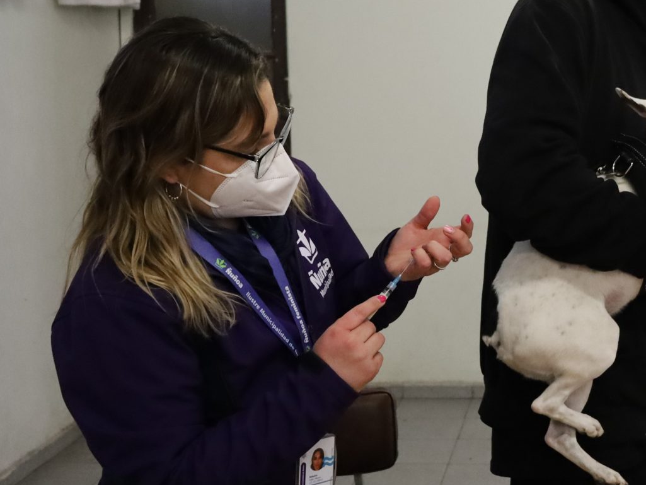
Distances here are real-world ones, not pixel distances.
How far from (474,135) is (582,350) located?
350 centimetres

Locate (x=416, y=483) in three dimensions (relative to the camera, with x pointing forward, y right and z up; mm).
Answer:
(3859, 350, -903)

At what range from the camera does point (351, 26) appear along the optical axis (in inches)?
189

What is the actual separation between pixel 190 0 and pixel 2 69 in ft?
4.29

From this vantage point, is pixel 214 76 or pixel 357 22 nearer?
pixel 214 76

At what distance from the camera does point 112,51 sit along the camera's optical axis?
4952 mm

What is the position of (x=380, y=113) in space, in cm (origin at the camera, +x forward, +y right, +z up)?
(483, 27, 60)

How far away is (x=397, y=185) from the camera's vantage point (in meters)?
4.86

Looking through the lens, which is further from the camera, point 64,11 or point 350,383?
point 64,11

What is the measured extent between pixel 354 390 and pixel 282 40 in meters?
3.82

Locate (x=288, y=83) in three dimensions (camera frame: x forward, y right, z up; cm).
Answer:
(489, -15, 74)

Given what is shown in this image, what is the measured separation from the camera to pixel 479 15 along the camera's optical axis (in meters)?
4.69

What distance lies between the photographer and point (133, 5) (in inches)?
185

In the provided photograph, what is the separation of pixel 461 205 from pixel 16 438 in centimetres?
215

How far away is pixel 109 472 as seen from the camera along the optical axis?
1.33 meters

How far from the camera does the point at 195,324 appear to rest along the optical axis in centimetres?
125

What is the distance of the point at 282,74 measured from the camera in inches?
193

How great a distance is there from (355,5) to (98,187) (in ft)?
11.9

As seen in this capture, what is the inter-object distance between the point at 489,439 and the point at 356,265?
2.87 meters

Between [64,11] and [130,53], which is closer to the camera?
[130,53]

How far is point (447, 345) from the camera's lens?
4.90m
